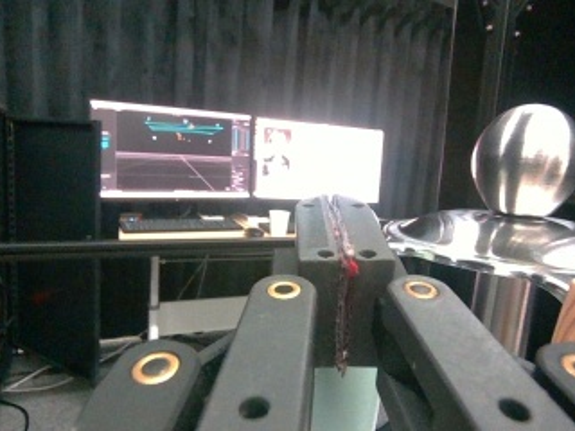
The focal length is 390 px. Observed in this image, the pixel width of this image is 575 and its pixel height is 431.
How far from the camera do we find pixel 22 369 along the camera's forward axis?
1.73m

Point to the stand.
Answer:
(504, 322)

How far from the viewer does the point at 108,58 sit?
1710 mm

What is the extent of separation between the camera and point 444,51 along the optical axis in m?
2.36

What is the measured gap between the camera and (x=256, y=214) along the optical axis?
1.70 meters

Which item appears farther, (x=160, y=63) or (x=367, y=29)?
(x=367, y=29)

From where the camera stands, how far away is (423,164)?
241.1 centimetres

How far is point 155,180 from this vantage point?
4.822 feet

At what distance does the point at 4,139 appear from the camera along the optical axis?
160.4 centimetres

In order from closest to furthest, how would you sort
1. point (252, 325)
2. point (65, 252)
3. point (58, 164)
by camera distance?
point (252, 325) → point (65, 252) → point (58, 164)

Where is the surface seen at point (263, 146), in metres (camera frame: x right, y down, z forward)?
(-0.098, -0.283, 1.601)

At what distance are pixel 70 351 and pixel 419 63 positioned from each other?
2324 millimetres

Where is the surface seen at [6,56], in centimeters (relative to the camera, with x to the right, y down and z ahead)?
(-112.8, -63.9, 157.0)

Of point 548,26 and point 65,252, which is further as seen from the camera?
point 548,26

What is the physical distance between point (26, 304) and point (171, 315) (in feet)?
2.14

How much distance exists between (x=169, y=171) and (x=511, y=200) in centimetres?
147.0

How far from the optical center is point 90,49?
168.0 centimetres

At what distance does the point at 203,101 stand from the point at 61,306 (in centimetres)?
108.5
